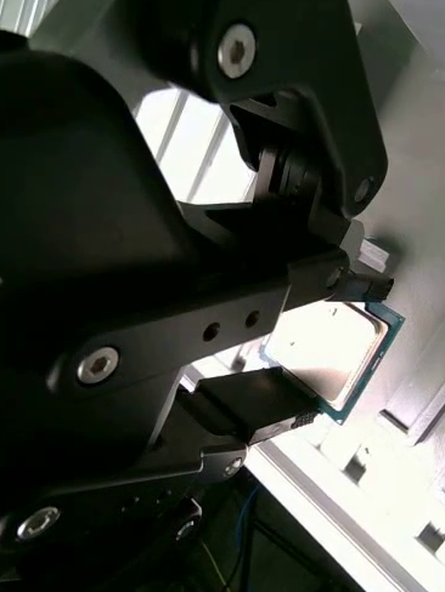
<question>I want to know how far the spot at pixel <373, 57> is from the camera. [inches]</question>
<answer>8.1</answer>
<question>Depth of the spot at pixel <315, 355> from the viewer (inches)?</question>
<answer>6.3</answer>
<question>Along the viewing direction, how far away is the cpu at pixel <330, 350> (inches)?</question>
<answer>6.2</answer>
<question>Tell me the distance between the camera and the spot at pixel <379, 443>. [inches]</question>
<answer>8.0</answer>
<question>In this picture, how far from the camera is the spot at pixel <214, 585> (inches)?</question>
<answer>51.6</answer>
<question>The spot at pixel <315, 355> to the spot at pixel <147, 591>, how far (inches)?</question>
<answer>64.3</answer>
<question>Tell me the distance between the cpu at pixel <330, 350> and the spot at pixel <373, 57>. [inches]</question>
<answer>5.2</answer>
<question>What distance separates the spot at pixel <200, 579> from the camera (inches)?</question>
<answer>53.2</answer>
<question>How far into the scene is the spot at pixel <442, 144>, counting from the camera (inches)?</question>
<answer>7.2</answer>
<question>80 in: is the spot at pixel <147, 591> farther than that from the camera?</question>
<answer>no</answer>
